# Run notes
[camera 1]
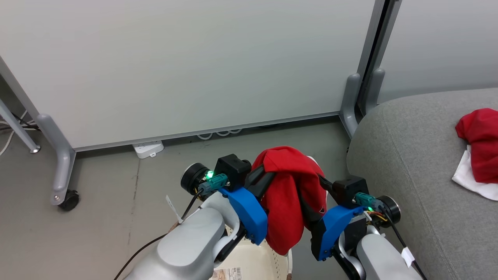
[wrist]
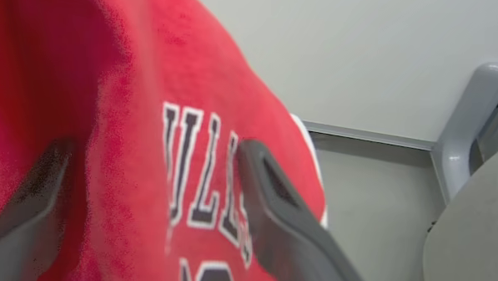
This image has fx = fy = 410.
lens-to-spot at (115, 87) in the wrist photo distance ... 0.072 metres
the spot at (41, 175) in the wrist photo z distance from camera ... 0.082 metres
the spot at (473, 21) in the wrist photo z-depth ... 0.606 metres
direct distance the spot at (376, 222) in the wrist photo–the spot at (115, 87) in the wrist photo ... 0.703 metres
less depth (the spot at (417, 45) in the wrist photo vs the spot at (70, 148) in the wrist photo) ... The spot at (70, 148) in the wrist photo
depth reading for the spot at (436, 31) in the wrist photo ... 0.621 metres
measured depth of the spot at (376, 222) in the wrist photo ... 0.723 metres
